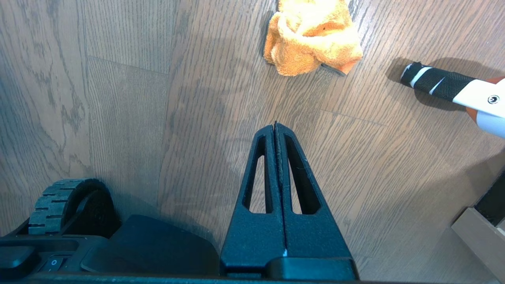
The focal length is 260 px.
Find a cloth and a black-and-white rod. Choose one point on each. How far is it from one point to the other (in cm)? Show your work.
Cloth: at (311, 37), depth: about 31.6 cm
Black-and-white rod: at (437, 85), depth: about 31.4 cm
Difference in the image plane: about 16.8 cm
Depth difference = 31.6 - 31.4 = 0.2 cm
Total distance = sqrt(difference in the image plane^2 + depth difference^2) = sqrt(16.8^2 + 0.2^2) = 16.8 cm
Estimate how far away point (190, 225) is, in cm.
55.1
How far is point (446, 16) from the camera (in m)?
0.355
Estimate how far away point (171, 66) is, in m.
0.406
